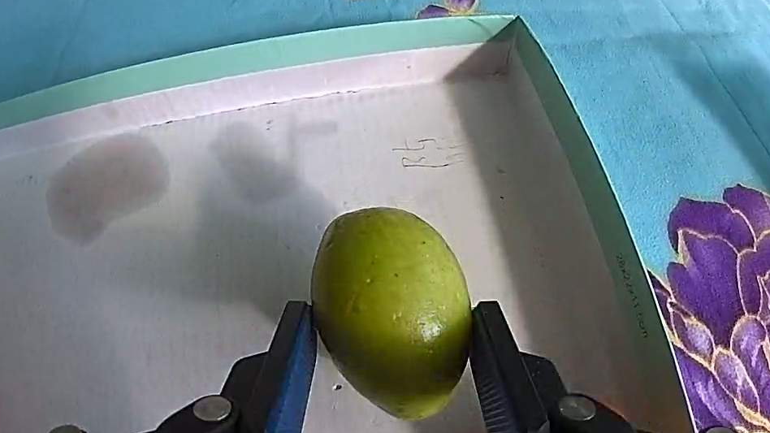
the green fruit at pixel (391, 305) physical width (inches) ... 1.4
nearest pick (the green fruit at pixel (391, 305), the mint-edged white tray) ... green fruit
